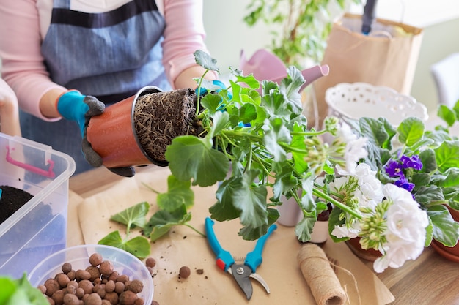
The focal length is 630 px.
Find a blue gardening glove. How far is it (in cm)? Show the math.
Position in the image: (82, 118)
Edges: (67, 91), (122, 175)
Size in pixels = sqrt((122 - 67)**2 + (175 - 91)**2) = 100 px
Real size ~ 18.5 cm
Distance from the camera = focal length * real size / size in pixels = 630 * 18.5 / 100 = 116.5 cm
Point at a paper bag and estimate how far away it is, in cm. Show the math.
Position in the image: (368, 58)
Edges: (314, 84), (422, 31)
Size in pixels = sqrt((422 - 314)**2 + (84 - 31)**2) = 120 px
Real size ~ 32.3 cm
Distance from the camera = focal length * real size / size in pixels = 630 * 32.3 / 120 = 169.6 cm
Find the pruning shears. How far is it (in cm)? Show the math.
Position in the image: (240, 268)
Edges: (205, 219), (269, 292)
Size in pixels = sqrt((269 - 205)**2 + (292 - 219)**2) = 97 px
Real size ~ 18.9 cm
Distance from the camera = focal length * real size / size in pixels = 630 * 18.9 / 97 = 122.8 cm
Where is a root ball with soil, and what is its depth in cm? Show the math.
Position in the image: (164, 119)
Edges: (141, 146), (190, 88)
Size in pixels = sqrt((190 - 141)**2 + (146 - 88)**2) = 76 px
Real size ~ 12.5 cm
Distance from the camera = focal length * real size / size in pixels = 630 * 12.5 / 76 = 103.6 cm
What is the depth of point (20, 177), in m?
1.240
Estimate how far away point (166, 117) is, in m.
1.040
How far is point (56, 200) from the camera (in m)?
1.151
